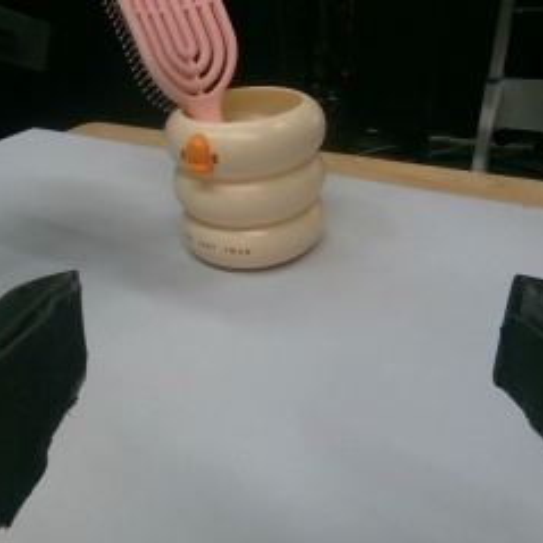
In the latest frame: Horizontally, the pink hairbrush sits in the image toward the left.
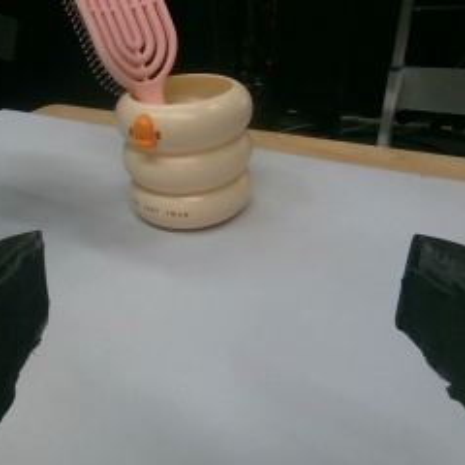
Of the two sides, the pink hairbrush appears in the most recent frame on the left.
